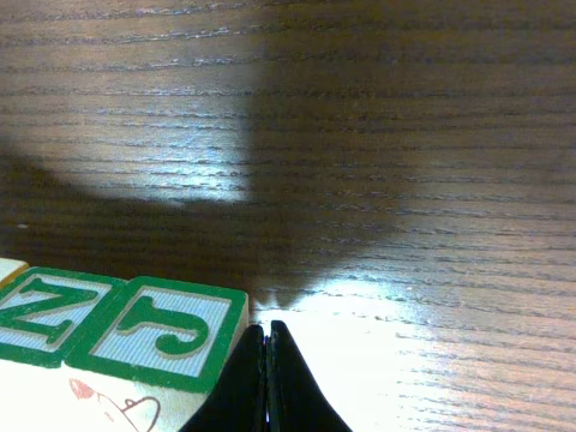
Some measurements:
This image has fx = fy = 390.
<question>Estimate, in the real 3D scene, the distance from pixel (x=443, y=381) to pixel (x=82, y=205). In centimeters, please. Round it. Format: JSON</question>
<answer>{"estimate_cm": 11}</answer>
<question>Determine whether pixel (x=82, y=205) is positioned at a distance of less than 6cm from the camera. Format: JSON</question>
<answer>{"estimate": false}</answer>
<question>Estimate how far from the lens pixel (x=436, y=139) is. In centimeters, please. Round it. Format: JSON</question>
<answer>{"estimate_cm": 8}</answer>
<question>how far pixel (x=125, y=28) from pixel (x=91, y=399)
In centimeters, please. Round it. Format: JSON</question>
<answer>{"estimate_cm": 8}</answer>
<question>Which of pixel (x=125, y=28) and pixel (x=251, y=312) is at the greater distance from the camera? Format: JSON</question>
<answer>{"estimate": "pixel (x=251, y=312)"}</answer>
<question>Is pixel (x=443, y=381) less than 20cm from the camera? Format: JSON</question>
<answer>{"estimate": true}</answer>
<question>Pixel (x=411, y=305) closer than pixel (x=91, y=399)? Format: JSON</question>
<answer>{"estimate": false}</answer>
